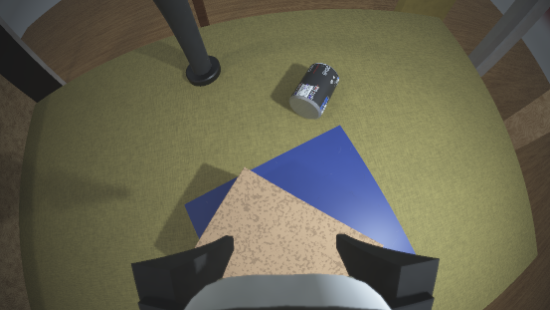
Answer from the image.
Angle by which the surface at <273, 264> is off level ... 0 deg
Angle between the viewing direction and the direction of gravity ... 19 deg
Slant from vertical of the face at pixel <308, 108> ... 1 deg
